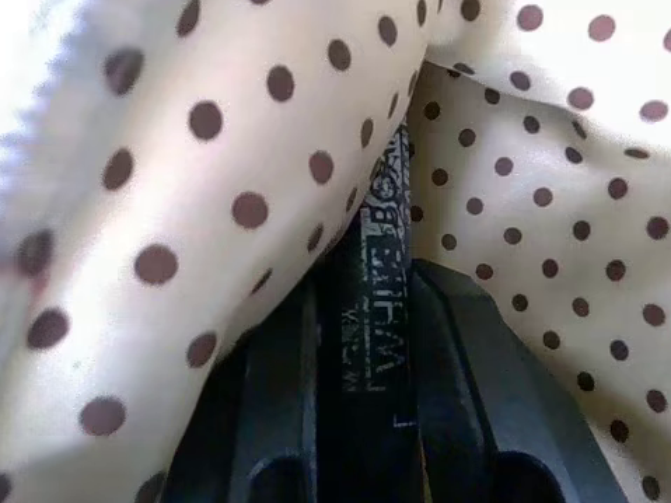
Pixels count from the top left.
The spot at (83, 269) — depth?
2.2 inches

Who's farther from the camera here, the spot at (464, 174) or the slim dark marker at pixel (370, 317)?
the spot at (464, 174)

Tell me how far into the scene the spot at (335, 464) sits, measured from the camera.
3.2 inches

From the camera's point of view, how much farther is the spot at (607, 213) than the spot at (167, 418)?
1.3 inches

